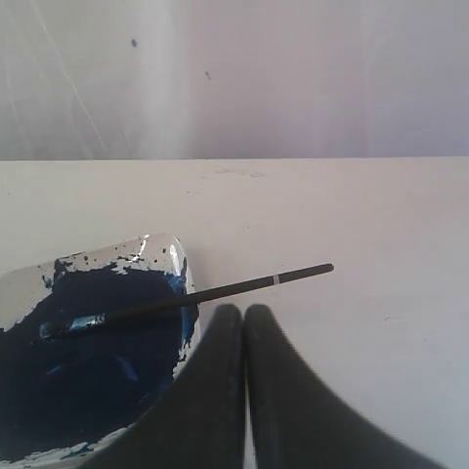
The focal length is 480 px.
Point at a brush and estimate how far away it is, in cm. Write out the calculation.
Location: (55, 329)
Opposite edges: (40, 333), (325, 273)
Size in pixels = √((325 - 40)² + (333 - 273)²) = 291 px
Real size ≈ 31.8 cm
Distance from the camera = focal length · real size / size in pixels = 480 · 31.8 / 291 = 52.5 cm
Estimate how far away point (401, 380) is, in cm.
42.2
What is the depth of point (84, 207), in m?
0.691
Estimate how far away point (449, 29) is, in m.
0.580
